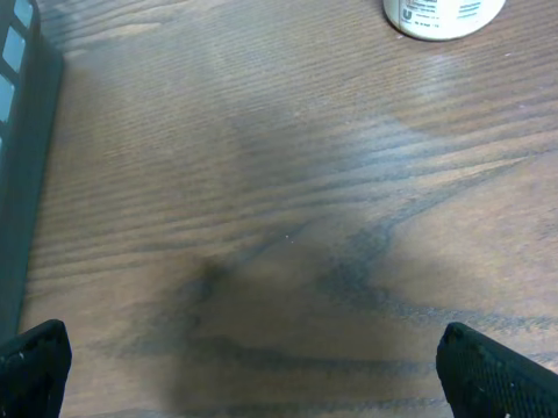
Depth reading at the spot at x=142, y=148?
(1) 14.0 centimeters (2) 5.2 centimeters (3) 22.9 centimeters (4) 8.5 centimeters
3
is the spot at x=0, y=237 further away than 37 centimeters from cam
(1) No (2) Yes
1
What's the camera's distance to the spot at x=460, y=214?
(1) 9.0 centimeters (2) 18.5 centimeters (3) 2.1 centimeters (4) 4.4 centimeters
2
